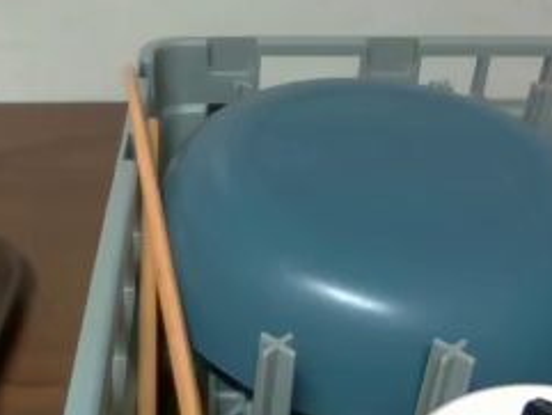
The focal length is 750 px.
Question: camera to the point at 379,347 distance pls
In cm, please. A rough figure will do.
Answer: 26 cm.

Question: From the camera, how far is the point at 326,200? In cm, please. A rough figure will do.
Answer: 29 cm.

Question: what depth is the point at 138,3 at
In cm, please. A rough figure will do.
Answer: 56 cm.

Question: In this image, which is closer: the point at 415,271 or the point at 392,26?
Answer: The point at 415,271.

